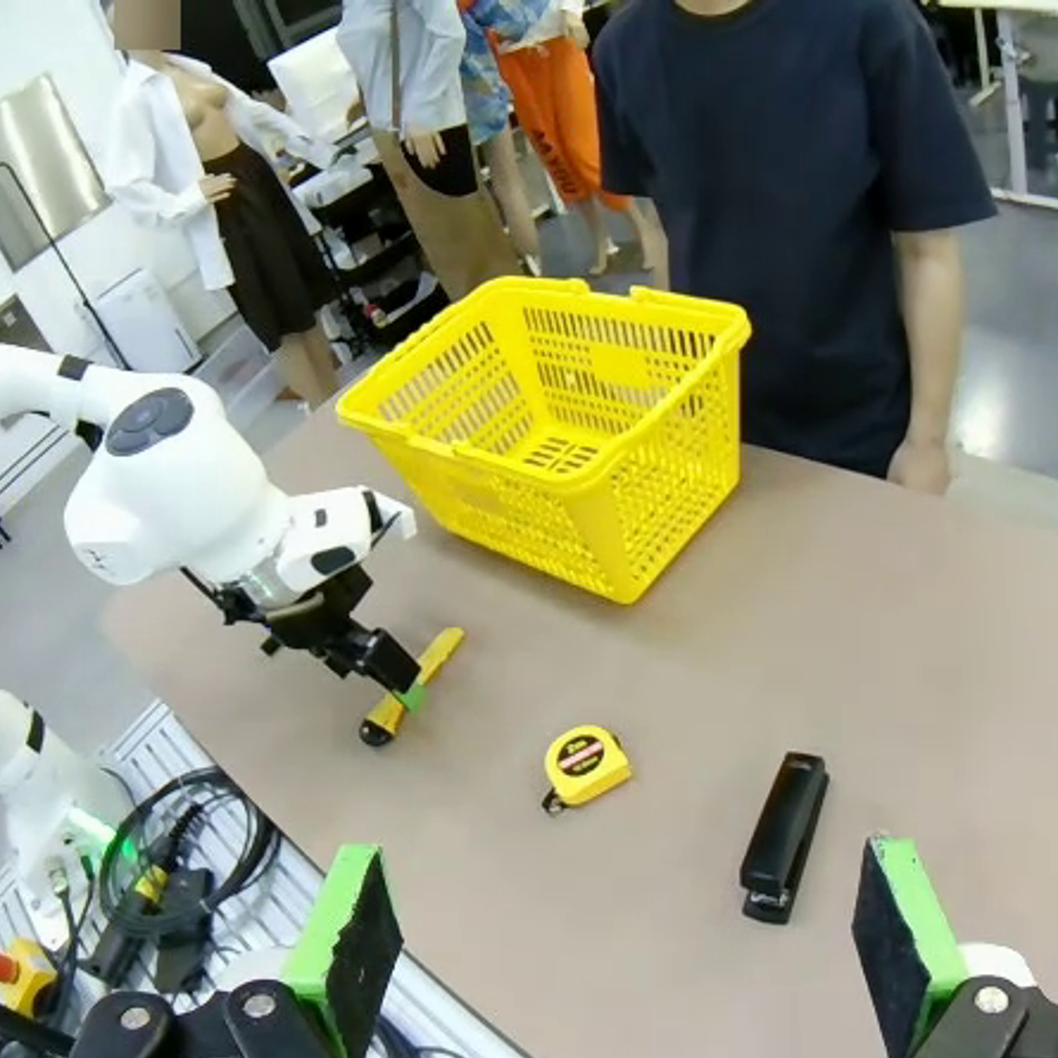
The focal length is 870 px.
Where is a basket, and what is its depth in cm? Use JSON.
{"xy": [557, 417], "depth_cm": 99.1}
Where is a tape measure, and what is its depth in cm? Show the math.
Position in the image: (583, 761)
Endpoints: (551, 780), (619, 746)
Apparent size = √((619 - 551)² + (780 - 746)²) = 76 px
Actual size ≈ 6.0 cm
Distance = focal length · actual size / apparent size = 870 · 6.0 / 76 = 68.7 cm
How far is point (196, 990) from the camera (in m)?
0.782
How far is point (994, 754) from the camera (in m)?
0.591
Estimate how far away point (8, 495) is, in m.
3.405
